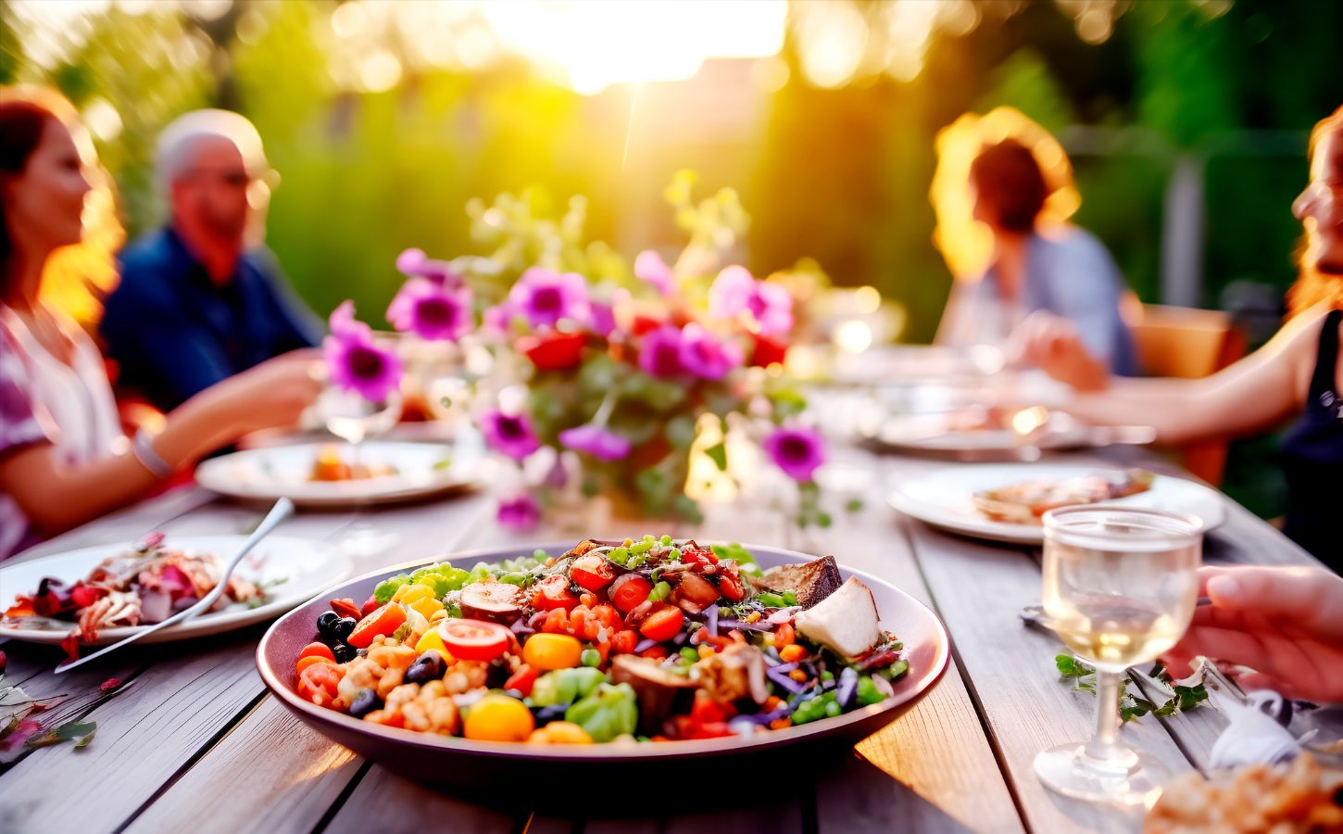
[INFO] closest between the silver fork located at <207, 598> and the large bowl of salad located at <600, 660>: large bowl of salad
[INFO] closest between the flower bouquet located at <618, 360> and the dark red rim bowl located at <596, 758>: dark red rim bowl
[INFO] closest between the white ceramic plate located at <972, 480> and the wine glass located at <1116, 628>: wine glass
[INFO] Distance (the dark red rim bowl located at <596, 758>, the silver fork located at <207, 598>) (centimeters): 33
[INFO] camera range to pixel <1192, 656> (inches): 28
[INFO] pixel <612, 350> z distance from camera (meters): 1.06
